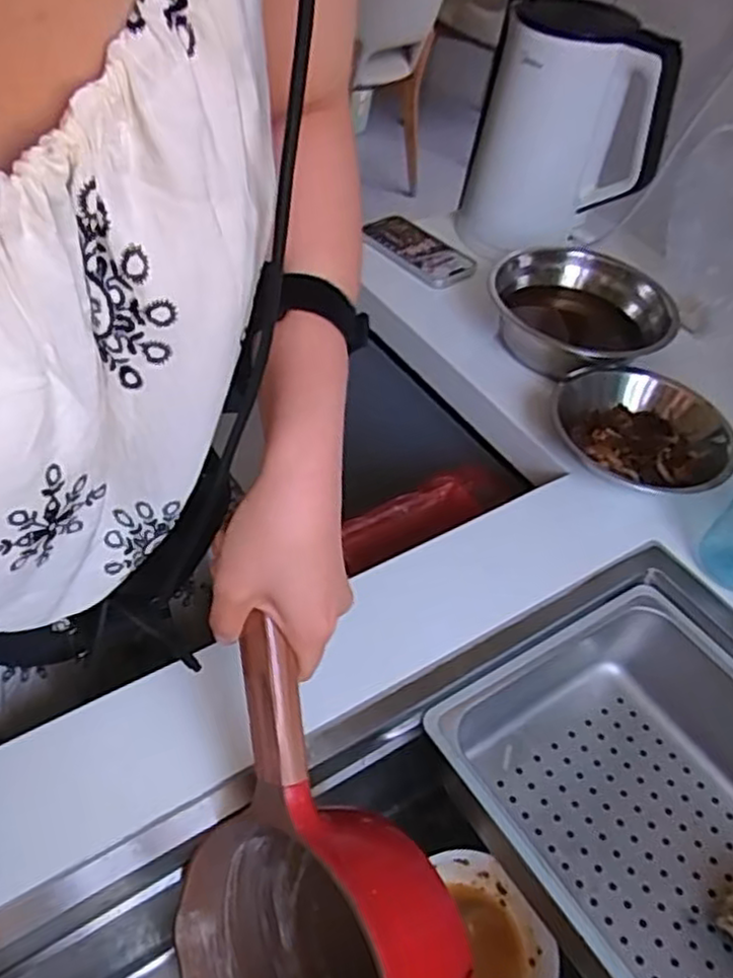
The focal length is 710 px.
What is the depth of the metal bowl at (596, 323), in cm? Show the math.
Edge pixels: (497, 314), (679, 314)
Actual size ≈ 19.6 cm
Apparent size = 679 - 497 = 182 px
Depth = focal length * actual size / apparent size = 710 * 19.6 / 182 = 76.5 cm
